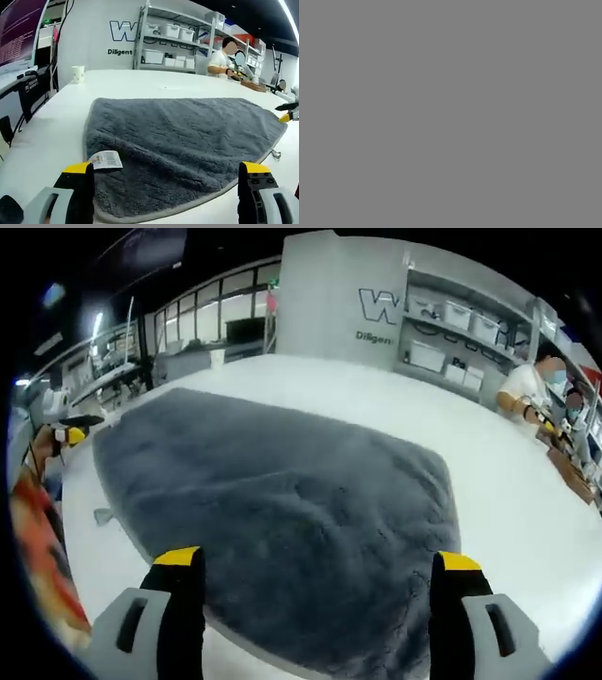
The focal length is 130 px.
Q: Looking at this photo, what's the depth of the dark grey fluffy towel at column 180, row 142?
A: approx. 21.4 cm
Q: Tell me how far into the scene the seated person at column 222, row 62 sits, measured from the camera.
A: approx. 142.8 cm
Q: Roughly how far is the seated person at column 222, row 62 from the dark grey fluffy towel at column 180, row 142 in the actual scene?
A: approx. 170.2 cm
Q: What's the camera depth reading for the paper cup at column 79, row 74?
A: approx. 52.7 cm
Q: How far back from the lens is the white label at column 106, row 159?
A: approx. 15.6 cm
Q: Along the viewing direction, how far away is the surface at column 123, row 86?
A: approx. 54.1 cm
